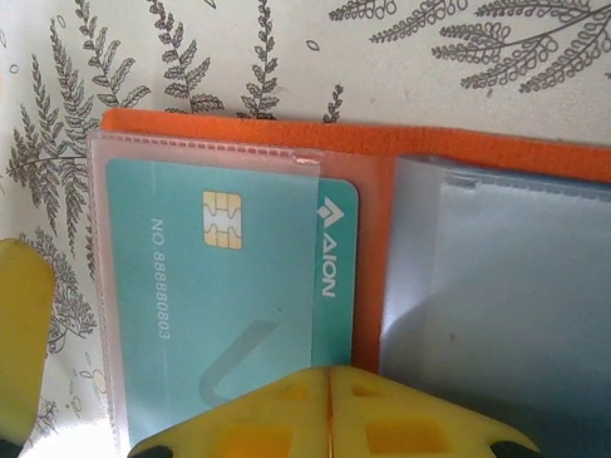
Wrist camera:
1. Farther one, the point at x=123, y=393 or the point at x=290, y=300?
Looks like the point at x=123, y=393.
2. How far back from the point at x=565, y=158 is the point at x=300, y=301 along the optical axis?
Just about 24 millimeters.
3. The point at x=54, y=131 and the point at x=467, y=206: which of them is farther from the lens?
The point at x=54, y=131 is the more distant one.
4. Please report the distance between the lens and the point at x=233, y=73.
109 millimeters from the camera.
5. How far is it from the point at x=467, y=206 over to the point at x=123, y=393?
About 92 millimeters.
